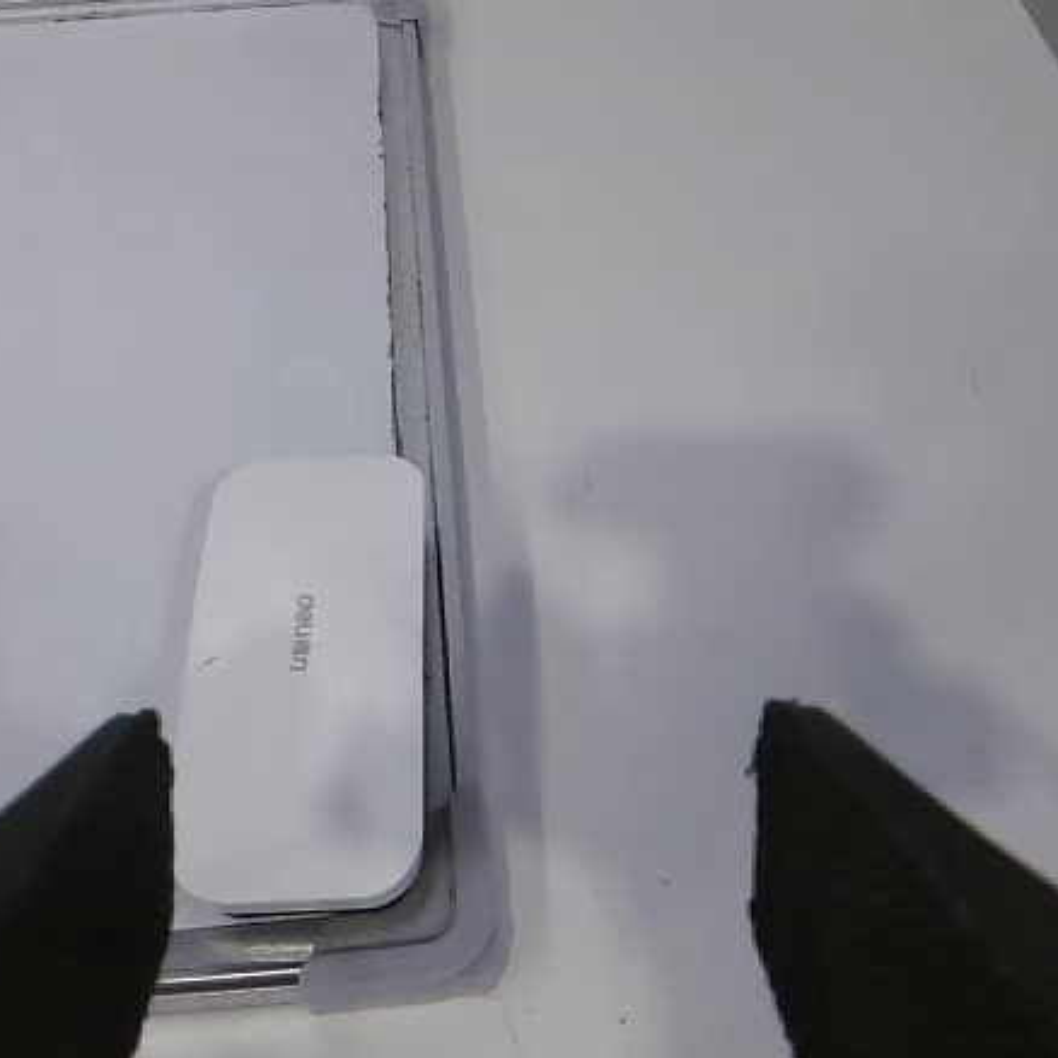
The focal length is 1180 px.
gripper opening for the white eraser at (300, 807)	6.2 cm
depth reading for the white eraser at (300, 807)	29.2 cm
